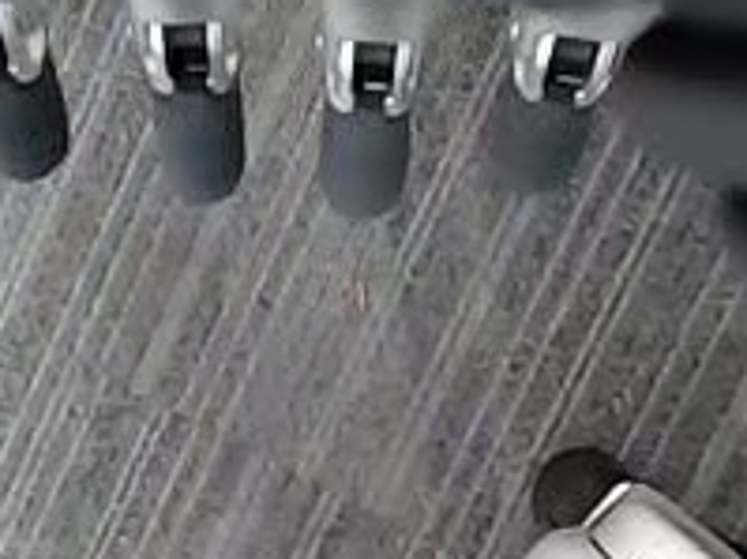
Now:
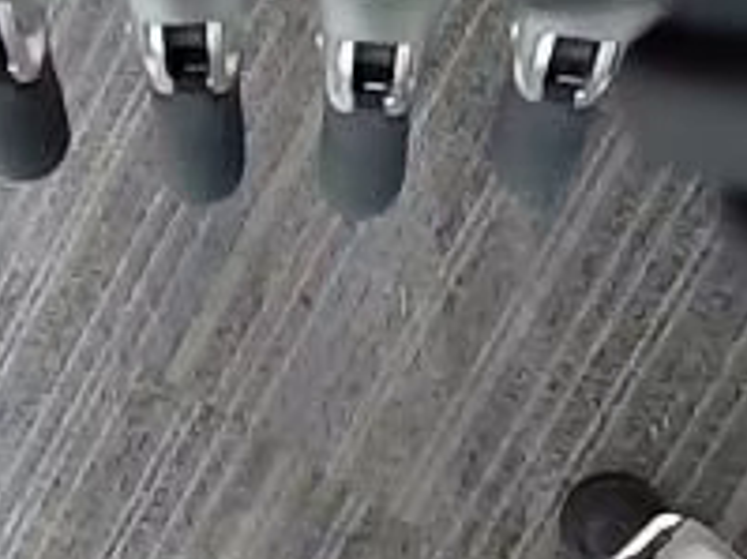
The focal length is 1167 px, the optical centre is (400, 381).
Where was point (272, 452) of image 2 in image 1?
[242, 454]
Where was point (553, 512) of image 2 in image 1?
[524, 492]
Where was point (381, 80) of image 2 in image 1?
on the gripper
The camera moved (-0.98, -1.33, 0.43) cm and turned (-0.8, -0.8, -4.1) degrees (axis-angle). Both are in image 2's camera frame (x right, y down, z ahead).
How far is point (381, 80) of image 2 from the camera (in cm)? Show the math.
In image 1: it moves with the camera, so can't triangulate
Depth by eye ≈ 18.3 cm
